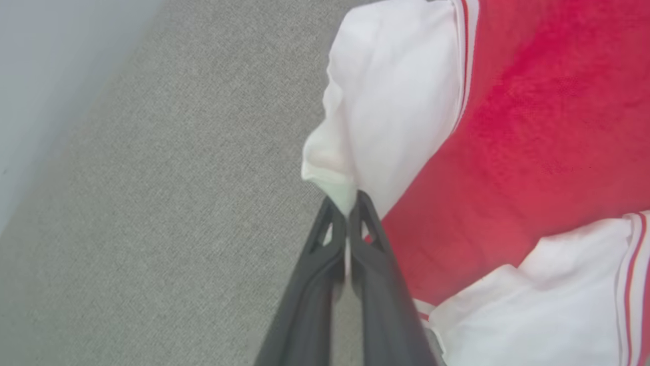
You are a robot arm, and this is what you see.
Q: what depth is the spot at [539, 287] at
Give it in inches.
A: 7.4 inches
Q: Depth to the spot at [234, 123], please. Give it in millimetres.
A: 272 millimetres
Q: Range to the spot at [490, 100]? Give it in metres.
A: 0.212 metres
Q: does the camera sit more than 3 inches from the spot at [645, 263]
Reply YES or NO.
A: YES
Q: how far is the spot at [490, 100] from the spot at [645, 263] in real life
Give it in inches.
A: 5.5 inches
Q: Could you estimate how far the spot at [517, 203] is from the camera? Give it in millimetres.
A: 201 millimetres
